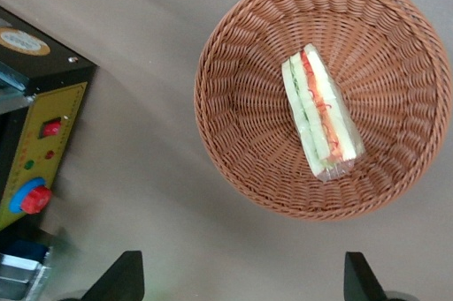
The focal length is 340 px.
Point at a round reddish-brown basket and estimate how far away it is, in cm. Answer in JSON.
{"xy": [244, 160], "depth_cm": 46.1}
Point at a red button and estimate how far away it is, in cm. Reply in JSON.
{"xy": [31, 196], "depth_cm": 47.3}
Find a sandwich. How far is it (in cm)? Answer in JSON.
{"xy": [318, 115], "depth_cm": 35.6}
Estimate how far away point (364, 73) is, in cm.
40.7
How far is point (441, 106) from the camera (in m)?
0.37
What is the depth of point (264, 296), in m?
0.57
